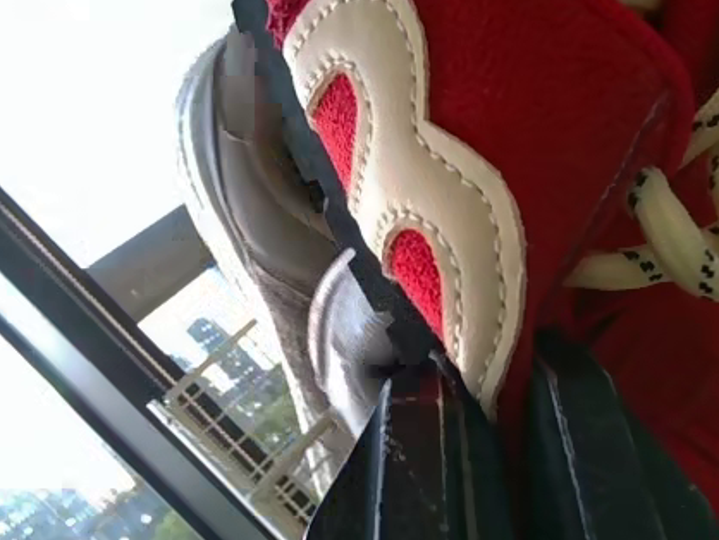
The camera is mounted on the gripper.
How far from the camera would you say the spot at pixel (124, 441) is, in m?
0.825 m

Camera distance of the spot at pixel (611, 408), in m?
0.067 m

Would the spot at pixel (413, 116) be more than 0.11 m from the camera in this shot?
no

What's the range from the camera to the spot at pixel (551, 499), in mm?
63 mm

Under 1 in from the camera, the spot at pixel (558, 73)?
no

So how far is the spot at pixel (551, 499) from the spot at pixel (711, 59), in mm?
55 mm

